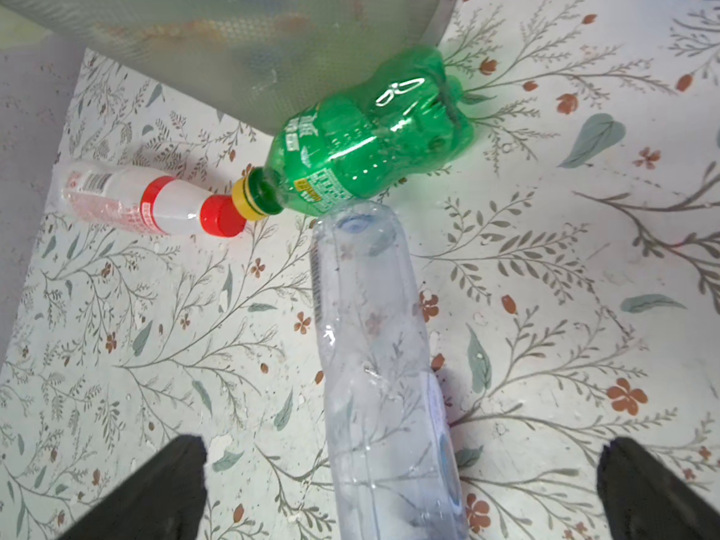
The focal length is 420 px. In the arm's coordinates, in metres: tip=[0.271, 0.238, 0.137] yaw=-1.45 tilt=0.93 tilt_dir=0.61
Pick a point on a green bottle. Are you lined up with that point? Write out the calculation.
Green bottle: at (387, 130)
Going straight down, the gripper lands at: (546, 420)
Error right in the picture ≈ -0.056 m
Error up in the picture ≈ 0.134 m
Picture right, in the arm's axes = (cos(yaw), sin(yaw)) = (cos(-1.45), sin(-1.45)) = (0.121, -0.993)
Picture up, in the arm's axes = (-sin(yaw), cos(yaw)) = (0.993, 0.121)
Move = error right × picture right + error up × picture up = -0.056 × (0.121, -0.993) + 0.134 × (0.993, 0.121) = (0.126, 0.072) m
Goal = tip + move = (0.271, 0.238) + (0.126, 0.072) = (0.397, 0.310) m
Distance to move = √(0.126² + 0.072²) = 0.145 m
Lined up (within 0.02 m)? 0.145 ≥ 0.02, so no
